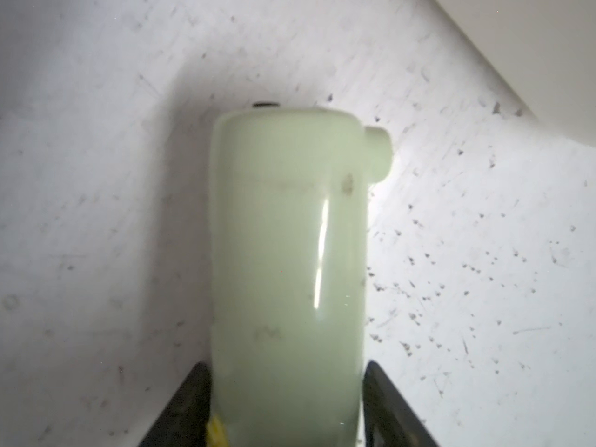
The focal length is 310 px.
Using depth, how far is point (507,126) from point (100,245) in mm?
133
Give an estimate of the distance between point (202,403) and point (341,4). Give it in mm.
109
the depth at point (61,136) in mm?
72
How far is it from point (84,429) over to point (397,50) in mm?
138
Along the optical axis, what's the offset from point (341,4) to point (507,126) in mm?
26
